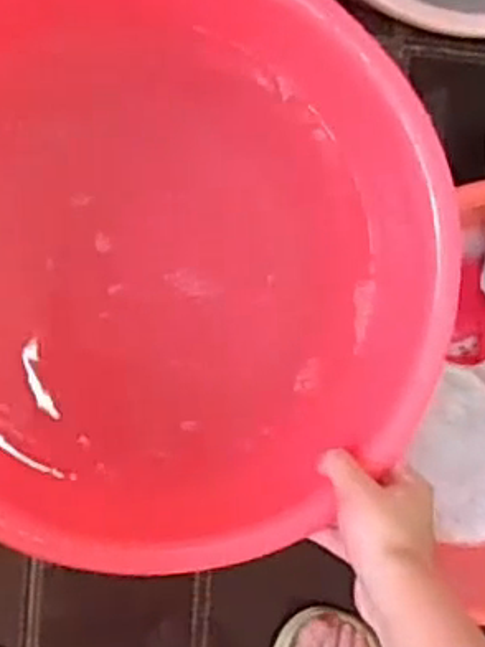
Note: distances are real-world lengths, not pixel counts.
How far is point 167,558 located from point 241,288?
195mm

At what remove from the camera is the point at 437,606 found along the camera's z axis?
0.46 metres

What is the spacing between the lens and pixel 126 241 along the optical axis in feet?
2.12

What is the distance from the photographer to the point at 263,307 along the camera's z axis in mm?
677

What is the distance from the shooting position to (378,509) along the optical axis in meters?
0.53

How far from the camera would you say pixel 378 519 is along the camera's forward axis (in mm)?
523

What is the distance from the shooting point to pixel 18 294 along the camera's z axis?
24.46 inches

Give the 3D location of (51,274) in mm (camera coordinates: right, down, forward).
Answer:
(-122, -31, 630)

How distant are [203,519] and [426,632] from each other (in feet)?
0.62

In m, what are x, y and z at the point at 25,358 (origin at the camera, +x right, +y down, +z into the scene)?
(-0.138, 0.023, 0.625)

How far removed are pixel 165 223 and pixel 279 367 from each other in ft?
0.41

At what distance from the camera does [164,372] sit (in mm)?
663

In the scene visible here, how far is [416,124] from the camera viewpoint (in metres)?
0.58

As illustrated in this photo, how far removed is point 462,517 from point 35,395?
0.46 metres

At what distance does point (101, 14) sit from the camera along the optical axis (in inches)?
23.09

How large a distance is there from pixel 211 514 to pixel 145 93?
26.9 cm

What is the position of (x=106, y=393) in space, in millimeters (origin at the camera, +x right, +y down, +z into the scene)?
(-90, 46, 649)
